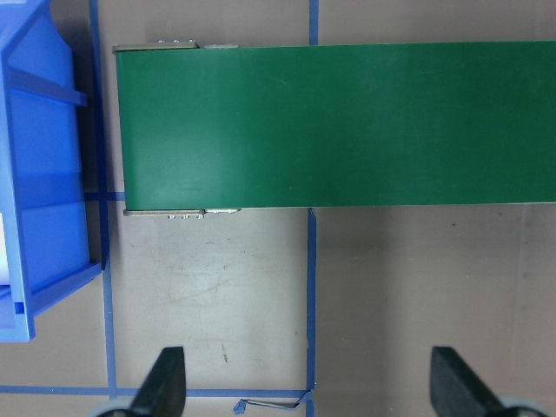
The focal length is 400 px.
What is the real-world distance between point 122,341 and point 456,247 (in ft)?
1.32

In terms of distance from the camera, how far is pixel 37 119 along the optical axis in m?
0.37

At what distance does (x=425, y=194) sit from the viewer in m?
0.38

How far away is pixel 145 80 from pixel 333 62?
175 mm

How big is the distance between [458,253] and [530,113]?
0.540ft

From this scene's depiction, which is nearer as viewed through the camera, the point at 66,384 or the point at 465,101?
the point at 465,101

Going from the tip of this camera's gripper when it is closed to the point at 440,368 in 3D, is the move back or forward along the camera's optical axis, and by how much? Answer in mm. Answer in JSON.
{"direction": "back", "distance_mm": 23}

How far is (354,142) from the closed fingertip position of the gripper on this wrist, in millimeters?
257

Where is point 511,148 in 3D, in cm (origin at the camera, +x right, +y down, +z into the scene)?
(21.8, -5.8, 38.0)

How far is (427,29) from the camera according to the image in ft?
1.41

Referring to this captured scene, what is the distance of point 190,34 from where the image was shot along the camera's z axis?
43.6cm

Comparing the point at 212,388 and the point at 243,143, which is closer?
the point at 243,143

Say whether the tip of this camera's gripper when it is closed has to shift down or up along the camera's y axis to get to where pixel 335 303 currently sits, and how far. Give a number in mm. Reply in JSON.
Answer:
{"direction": "down", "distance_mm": 51}

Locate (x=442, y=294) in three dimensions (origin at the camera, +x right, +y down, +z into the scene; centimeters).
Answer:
(18.7, 9.8, 46.4)

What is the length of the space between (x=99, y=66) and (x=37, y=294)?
0.814 ft

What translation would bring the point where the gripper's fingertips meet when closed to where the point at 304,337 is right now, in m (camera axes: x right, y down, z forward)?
(0.016, 0.092, 0.312)

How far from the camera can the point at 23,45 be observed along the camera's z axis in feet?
1.13

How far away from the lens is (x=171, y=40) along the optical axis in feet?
1.43

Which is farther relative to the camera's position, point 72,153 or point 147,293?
point 147,293

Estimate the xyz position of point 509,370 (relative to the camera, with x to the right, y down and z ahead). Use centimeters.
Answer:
(27.0, 18.9, 47.3)

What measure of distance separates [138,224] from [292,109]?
0.22m

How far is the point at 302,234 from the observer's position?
0.46 m

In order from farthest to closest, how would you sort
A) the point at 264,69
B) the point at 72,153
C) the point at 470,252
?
1. the point at 470,252
2. the point at 72,153
3. the point at 264,69

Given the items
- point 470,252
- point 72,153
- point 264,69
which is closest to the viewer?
point 264,69

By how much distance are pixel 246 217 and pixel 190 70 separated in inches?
6.59

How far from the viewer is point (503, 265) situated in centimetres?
45.9

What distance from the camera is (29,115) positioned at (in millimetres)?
354
